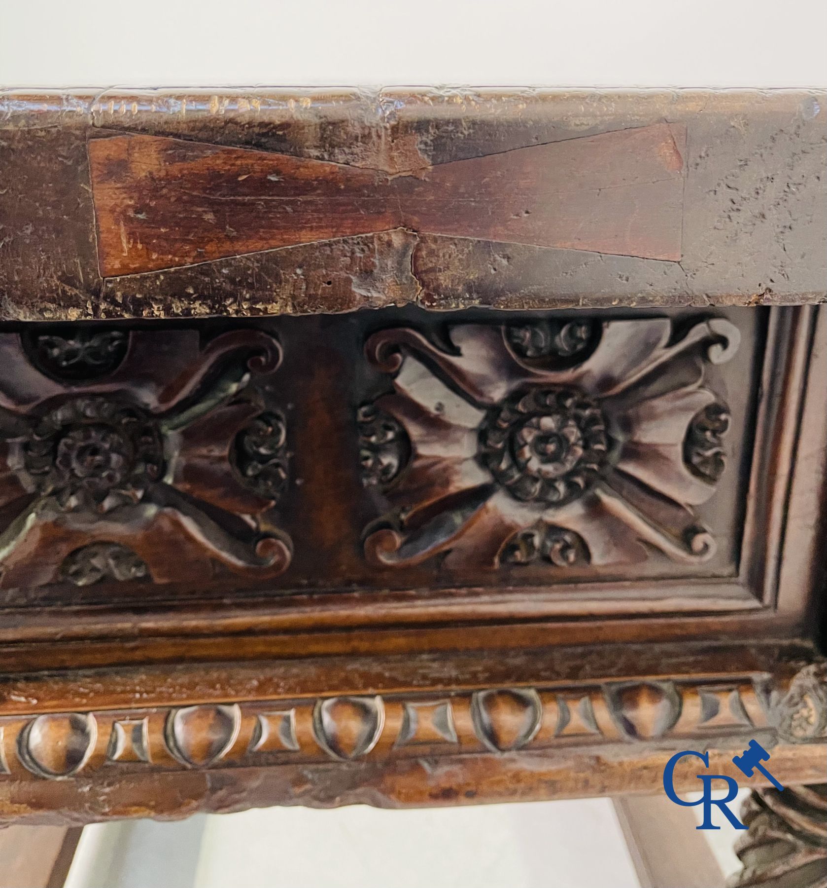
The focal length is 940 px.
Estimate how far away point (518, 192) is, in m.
0.28
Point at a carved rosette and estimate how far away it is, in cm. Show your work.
Pixel: (552, 443)
Endpoints: (363, 464), (728, 422)
Size in pixels = sqrt((728 - 363)^2 + (464 - 422)^2) = 367 px
Physical size ≈ 13.9 cm
Depth = focal length * physical size / size in pixels = 940 * 13.9 / 367 = 35.6 cm
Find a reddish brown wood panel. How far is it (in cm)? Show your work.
Pixel: (355, 200)
Endpoints: (97, 204), (679, 191)
Size in pixels = sqrt((679 - 97)^2 + (204 - 191)^2) = 582 px
Physical size ≈ 17.3 cm
Depth = focal length * physical size / size in pixels = 940 * 17.3 / 582 = 27.9 cm
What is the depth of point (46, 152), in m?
0.28
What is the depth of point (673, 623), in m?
0.38
